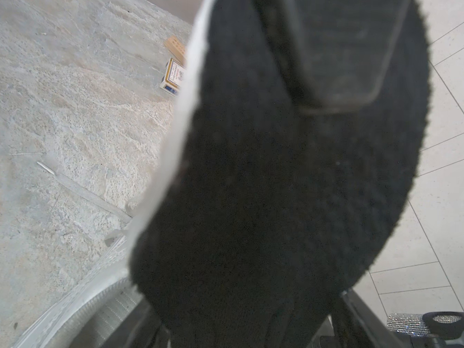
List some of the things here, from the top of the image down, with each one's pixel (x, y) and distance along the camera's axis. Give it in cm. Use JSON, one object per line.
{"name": "small wooden block", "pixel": [177, 48], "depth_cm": 45.1}
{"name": "small cardboard box", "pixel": [171, 81], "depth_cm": 39.9}

